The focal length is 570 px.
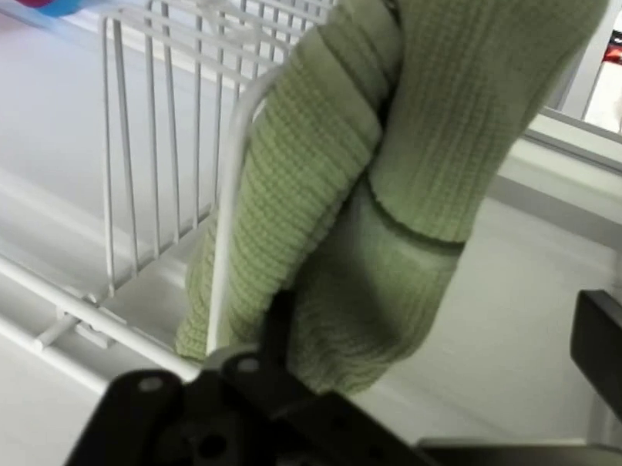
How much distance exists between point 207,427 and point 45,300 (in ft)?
0.502

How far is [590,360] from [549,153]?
244mm

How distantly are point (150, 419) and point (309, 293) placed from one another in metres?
0.072

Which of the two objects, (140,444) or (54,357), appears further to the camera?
(54,357)

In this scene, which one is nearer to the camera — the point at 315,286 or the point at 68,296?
the point at 315,286

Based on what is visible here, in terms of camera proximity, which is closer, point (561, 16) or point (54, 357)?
point (561, 16)

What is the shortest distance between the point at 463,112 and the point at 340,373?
0.087 metres

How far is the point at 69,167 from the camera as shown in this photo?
0.313 metres

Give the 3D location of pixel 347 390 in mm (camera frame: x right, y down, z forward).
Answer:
(12, 49, 175)

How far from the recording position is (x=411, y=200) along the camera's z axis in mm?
136

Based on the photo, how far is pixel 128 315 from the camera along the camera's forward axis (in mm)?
236

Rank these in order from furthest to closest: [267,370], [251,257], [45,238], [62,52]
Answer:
[62,52] → [45,238] → [251,257] → [267,370]

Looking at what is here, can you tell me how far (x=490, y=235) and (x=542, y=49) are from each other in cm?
19.6

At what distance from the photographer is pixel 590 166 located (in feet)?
1.165

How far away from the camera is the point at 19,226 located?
10.74 inches

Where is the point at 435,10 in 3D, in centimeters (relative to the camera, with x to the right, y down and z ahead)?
(2.7, -4.8, 12.1)

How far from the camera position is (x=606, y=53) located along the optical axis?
2.020 ft

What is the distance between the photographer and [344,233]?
0.153m

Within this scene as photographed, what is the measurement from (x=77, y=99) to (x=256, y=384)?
30.8cm

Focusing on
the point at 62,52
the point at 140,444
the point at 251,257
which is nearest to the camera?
the point at 140,444

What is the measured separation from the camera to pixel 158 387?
10.8 centimetres

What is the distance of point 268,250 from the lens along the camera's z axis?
14.9cm

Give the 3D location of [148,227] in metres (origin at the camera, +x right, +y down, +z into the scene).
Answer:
(-0.076, -0.002, 0.269)
